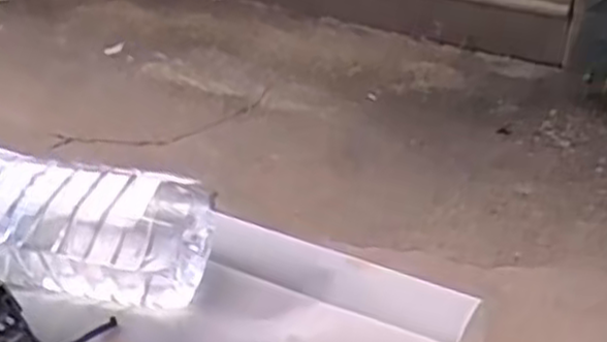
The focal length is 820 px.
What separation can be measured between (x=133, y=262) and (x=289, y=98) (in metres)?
1.189

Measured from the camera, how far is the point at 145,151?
1.487 meters

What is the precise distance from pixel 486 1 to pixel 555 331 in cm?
75.0

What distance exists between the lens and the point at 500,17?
5.308ft

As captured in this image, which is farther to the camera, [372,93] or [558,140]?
[372,93]

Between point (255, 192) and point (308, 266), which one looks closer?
point (308, 266)

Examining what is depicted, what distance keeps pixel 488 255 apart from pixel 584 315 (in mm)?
173

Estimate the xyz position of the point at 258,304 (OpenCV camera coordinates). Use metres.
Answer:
(-0.023, 0.068, 0.422)

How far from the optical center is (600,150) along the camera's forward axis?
4.648ft

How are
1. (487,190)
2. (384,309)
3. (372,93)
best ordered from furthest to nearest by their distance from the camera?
(372,93) > (487,190) > (384,309)

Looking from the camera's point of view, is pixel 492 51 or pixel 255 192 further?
pixel 492 51

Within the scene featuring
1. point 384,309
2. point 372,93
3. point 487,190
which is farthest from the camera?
point 372,93

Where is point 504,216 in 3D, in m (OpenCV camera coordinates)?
(0.315, 0.071, 1.316)

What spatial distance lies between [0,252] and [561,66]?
56.75 inches

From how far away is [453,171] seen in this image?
139.2 cm

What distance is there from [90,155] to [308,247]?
112.3cm

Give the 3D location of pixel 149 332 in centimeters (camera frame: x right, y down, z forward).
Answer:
(-7.4, 7.8, 39.4)

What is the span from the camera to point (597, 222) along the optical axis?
50.78 inches

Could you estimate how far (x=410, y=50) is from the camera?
1750mm

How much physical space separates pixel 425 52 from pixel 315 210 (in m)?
0.527

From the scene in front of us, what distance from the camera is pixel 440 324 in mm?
408

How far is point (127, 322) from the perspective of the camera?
40.0cm

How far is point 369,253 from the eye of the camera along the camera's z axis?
4.158 feet
